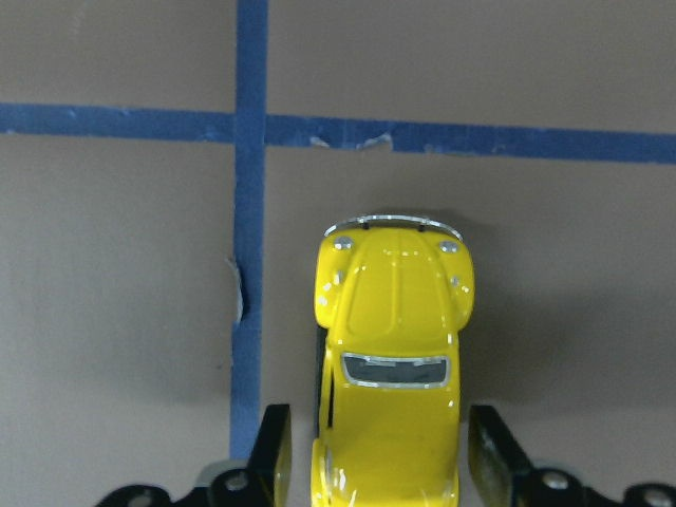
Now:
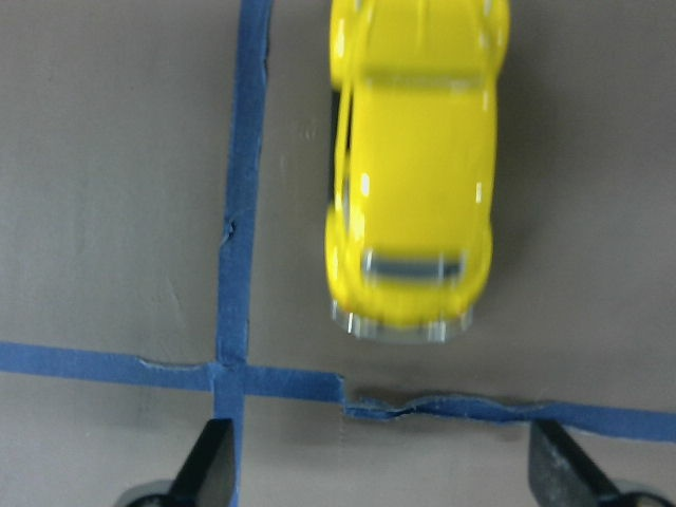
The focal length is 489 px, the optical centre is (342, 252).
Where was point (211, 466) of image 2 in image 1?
on the gripper
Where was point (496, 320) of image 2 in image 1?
out of view
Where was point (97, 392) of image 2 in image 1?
out of view
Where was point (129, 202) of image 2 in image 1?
out of view
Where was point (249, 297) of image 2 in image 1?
out of view
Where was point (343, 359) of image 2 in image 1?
out of view
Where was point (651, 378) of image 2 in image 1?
out of view
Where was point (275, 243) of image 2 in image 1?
out of view
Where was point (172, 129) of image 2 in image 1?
out of view
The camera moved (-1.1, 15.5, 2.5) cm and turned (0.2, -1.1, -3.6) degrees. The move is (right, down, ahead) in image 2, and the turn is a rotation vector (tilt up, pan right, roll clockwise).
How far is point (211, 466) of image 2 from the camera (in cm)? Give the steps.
Same point in image 1: it moves with the camera, so can't triangulate
Estimated depth ≈ 12.1 cm
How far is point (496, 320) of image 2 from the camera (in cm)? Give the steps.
Same point in image 1: out of view, so can't triangulate
Estimated depth ≈ 16.1 cm
